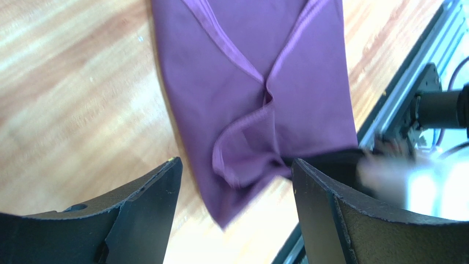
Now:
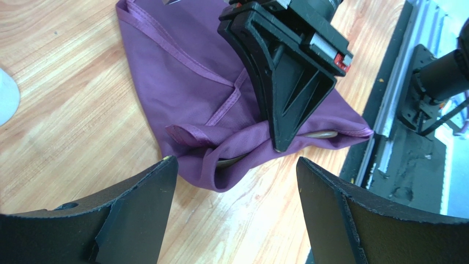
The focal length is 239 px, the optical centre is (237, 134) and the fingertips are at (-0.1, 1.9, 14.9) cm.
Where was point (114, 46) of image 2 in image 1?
[122, 12]
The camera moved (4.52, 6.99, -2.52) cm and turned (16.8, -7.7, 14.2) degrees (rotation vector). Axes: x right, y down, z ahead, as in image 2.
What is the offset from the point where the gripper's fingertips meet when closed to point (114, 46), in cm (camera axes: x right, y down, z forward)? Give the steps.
Same point in image 1: (122, 12)
Lens distortion: small
With the camera's turn undone = (122, 12) rotated by (-16.8, 7.7, -14.2) degrees = (152, 118)
Parallax in y = 118 - 46 = 72 px
Pixels from centre = 118 - 134 = -16 px
Depth = (focal length · move down - pixels from centre · move ahead) / parallax = (239 · 6.99 - (-16) · (-2.52)) / 72 = (1670.61 - 40.32) / 72 = 1630.29 / 72 = 22.6 cm
Right of the camera ≈ -11.8 cm
Down from the camera ≈ -8.4 cm
Offset = (right, down, depth) - fingertips = (-11.8, -8.4, 22.6) - (-0.1, 1.9, 14.9) = (-11.7, -10.3, 7.7) cm
Between the fingers? no
